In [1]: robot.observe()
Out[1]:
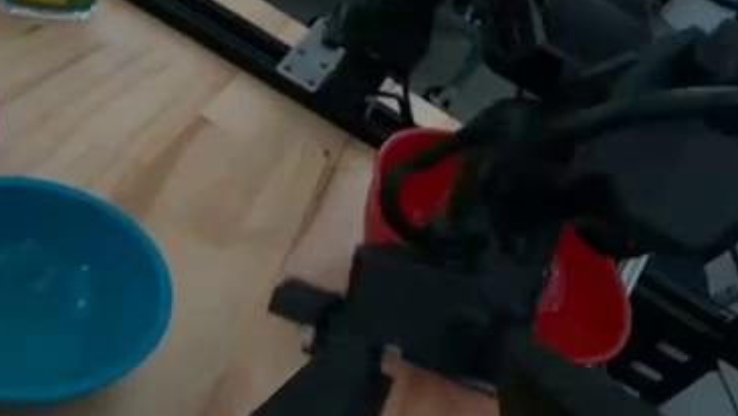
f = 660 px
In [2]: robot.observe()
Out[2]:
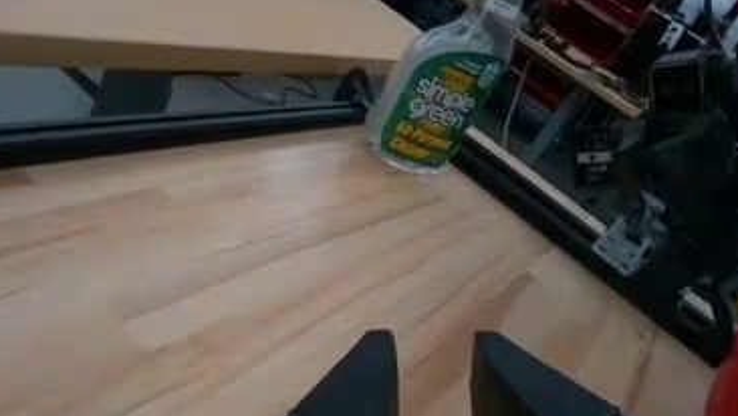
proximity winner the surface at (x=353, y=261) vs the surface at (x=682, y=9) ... The surface at (x=353, y=261)
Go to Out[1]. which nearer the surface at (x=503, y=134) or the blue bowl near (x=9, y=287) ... The surface at (x=503, y=134)
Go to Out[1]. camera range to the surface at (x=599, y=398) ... 0.078 meters
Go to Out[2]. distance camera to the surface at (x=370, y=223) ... 0.564 meters
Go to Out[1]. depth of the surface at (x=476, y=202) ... 0.293 meters
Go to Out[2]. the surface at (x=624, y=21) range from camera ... 3.189 meters
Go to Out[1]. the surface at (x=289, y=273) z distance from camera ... 0.551 meters
